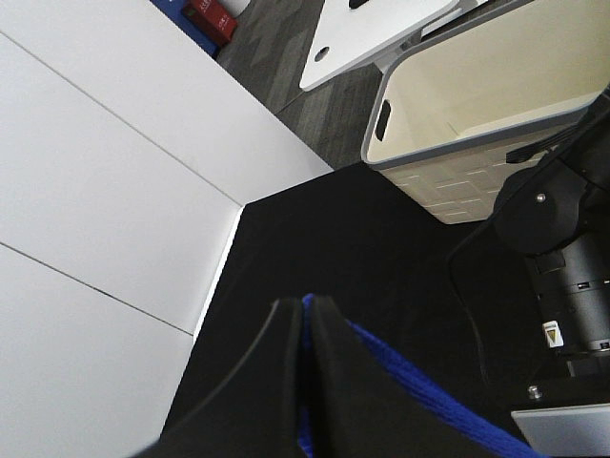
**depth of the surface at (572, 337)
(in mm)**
The surface at (572, 337) sits about 352 millimeters away.

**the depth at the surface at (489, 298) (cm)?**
69.4 centimeters or so.

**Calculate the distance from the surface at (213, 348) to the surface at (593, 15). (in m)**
Best guess: 0.965 meters.

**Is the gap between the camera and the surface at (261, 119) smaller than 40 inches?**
no

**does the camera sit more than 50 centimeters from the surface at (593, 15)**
yes

